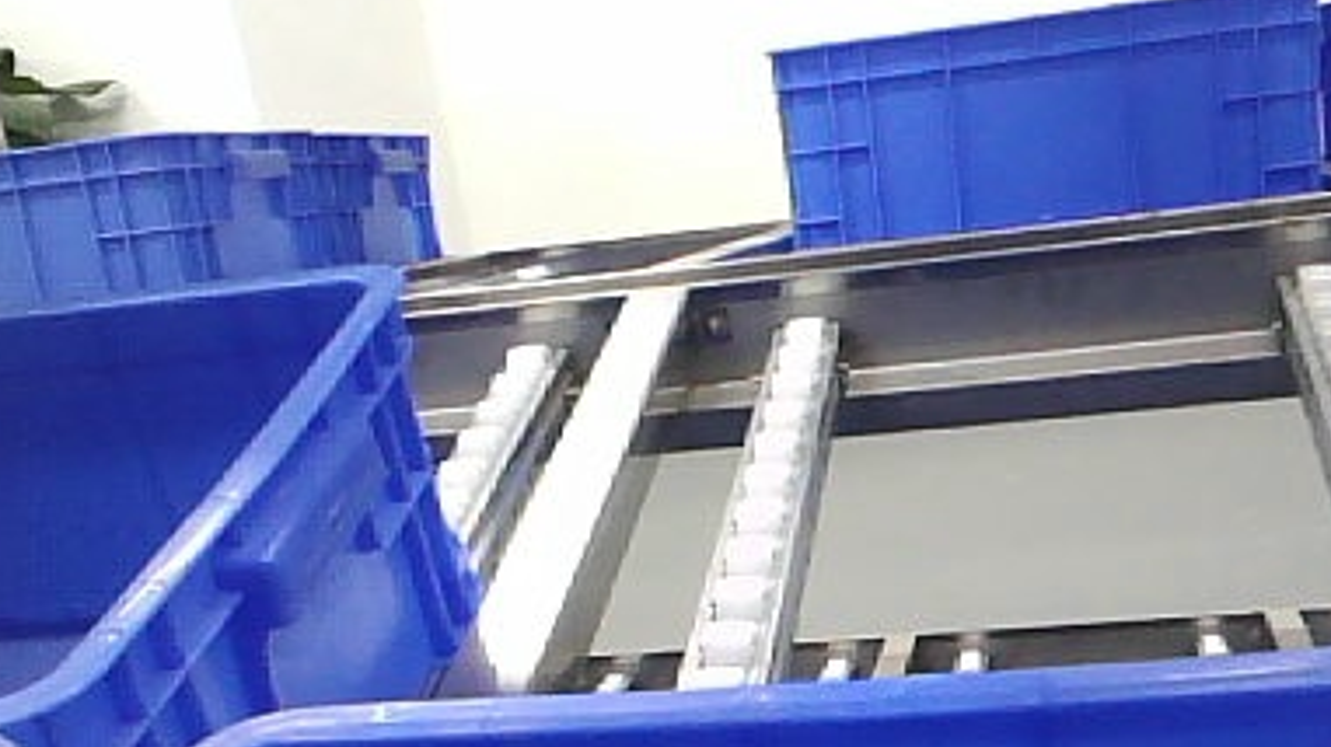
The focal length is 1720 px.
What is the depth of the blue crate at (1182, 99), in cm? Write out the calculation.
Actual size ≈ 42.2 cm
Edges: (787, 153), (1314, 84)
Size in pixels = √((1314 - 787)² + (153 - 84)²) = 531 px
Depth = focal length × actual size / size in pixels = 1720 × 42.2 / 531 = 136.7 cm
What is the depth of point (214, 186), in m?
1.581
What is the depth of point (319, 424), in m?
0.626
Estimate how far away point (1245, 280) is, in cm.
104.3
